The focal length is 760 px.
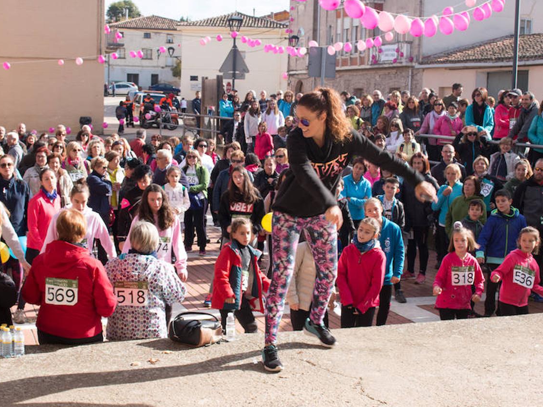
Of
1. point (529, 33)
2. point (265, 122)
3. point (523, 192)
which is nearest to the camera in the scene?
point (523, 192)

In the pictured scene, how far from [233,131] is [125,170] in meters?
10.7

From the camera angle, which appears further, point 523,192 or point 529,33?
point 529,33

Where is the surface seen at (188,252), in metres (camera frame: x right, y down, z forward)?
(-1.38, 0.81, 12.63)

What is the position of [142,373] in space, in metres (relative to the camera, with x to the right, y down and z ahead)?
(-0.81, 1.08, 4.81)

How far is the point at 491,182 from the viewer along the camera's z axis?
423 inches

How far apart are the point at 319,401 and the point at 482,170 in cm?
714

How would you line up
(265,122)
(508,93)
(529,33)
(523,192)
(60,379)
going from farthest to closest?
(529,33) > (265,122) > (508,93) > (523,192) > (60,379)

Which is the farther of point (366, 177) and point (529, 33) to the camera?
point (529, 33)

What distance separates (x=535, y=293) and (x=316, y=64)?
5393 millimetres

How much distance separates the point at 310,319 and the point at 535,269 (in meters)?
3.38

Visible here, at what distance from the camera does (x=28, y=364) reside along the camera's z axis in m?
4.93

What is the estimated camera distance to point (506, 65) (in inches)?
1177

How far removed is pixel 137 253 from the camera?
5783 millimetres

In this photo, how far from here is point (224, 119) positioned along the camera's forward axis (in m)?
21.3

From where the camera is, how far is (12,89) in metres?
29.2

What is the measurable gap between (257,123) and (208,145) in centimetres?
405

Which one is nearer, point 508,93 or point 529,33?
point 508,93

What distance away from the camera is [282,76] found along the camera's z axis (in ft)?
164

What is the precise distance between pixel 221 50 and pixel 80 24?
34.9m

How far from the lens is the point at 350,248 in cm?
707

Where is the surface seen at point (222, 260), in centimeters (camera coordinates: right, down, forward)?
(-43, 50, 673)

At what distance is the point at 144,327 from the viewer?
567 centimetres
